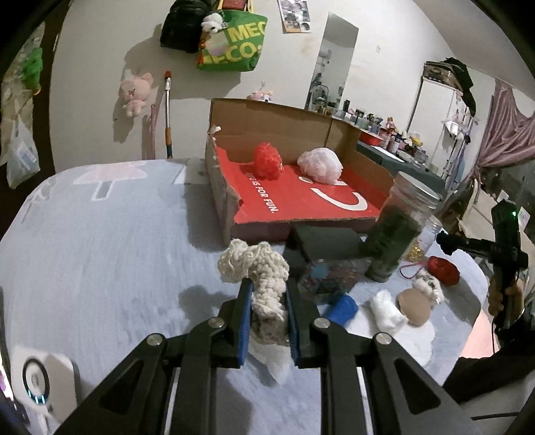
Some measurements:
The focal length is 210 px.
Moving the center of a region of interest from the red pompom over to the white wad, is the horizontal move to the right or left?
a) left
b) right
b

Would an on-camera flash light the white wad more strongly than the red pompom?
a) yes
b) no
a

Pulled directly away from the camera, would the white fluffy ball lead the way ahead of the white wad?
a) no
b) yes
b

Rotate the picture 90 degrees anticlockwise: which edge, bottom or top, is the white wad now closer to?
a) bottom
b) top
b

Which border of the frame, left or right, lies nearest the tan disc?
a) left
b) right
b

A caption banner slides in from one edge of the photo. From which edge, bottom or top, must it come to cover the white fluffy ball before the white wad?
a) top
b) bottom
a

